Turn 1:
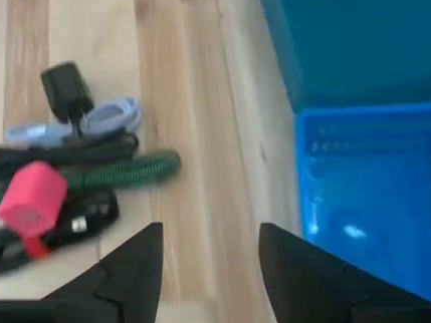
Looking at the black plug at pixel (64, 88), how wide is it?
around 3.3 centimetres
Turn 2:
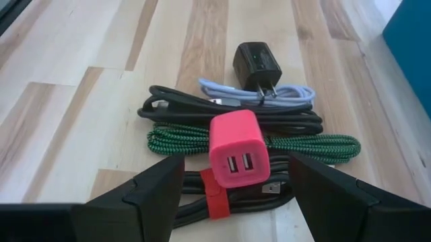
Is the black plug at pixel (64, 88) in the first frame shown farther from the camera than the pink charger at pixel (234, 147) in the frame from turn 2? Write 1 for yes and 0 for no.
1
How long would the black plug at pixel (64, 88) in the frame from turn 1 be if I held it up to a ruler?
around 5.0 centimetres
